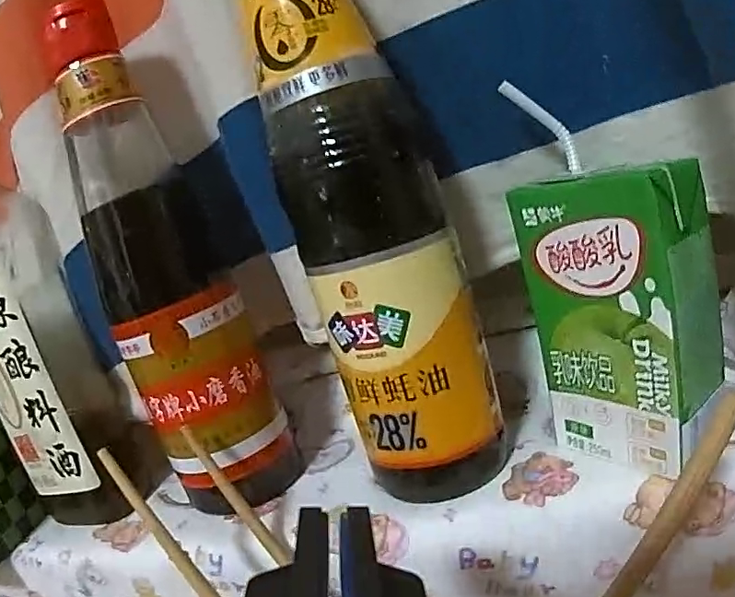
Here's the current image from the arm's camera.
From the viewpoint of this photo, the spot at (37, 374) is 247 millimetres away.
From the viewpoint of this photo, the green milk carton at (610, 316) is 180 millimetres away.
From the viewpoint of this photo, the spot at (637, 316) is 169 millimetres away.
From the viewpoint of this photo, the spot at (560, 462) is 206 millimetres away.
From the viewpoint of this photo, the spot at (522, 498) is 193 millimetres away.
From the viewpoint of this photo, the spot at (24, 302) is 243 millimetres away.
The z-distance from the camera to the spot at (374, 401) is 204 millimetres.
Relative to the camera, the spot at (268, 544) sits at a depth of 203 millimetres.
